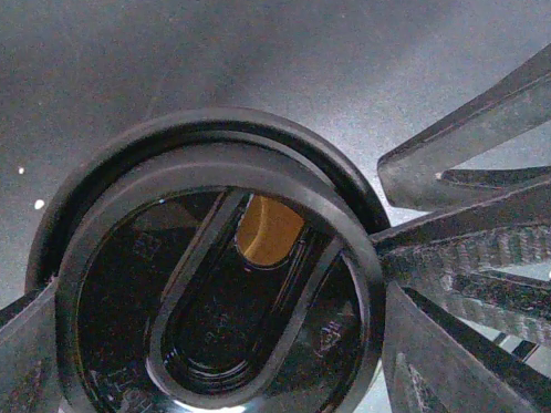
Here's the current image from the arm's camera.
(1) Looking through the gripper camera, what's the vertical distance between the gripper's aim line and the black lid at (217, 272), in inches?
Solution: up by 0.4 inches
